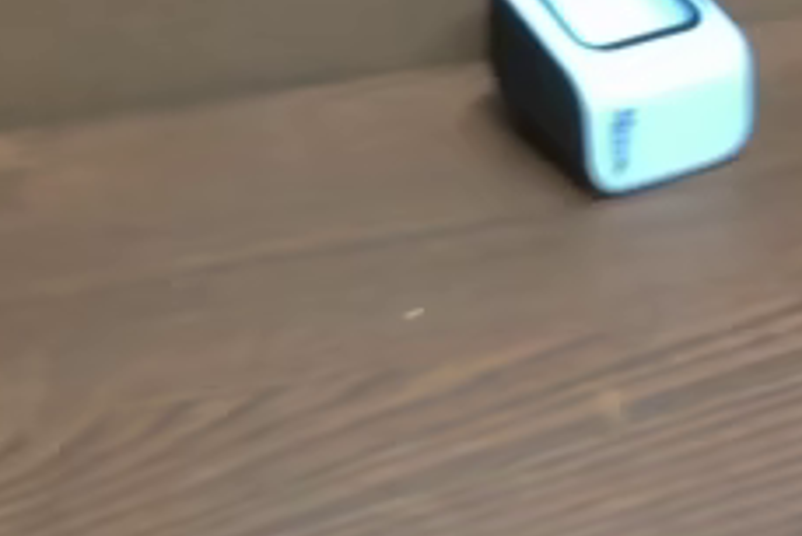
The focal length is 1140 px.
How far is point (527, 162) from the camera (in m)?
0.566
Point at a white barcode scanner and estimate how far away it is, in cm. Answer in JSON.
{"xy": [614, 47], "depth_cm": 52.4}
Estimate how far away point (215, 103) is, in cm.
65.5
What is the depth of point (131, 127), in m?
0.638
